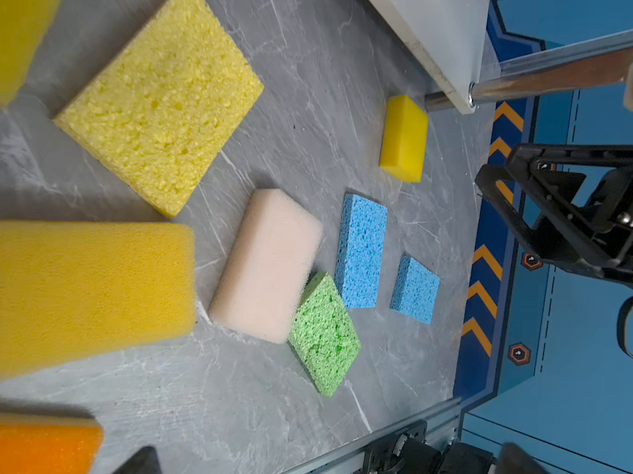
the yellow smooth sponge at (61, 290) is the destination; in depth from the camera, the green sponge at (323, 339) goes closer
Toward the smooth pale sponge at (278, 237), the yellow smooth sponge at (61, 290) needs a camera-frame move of 0.096 m to the right, 0.035 m up and 0.110 m forward.
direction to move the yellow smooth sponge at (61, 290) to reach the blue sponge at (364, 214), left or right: right
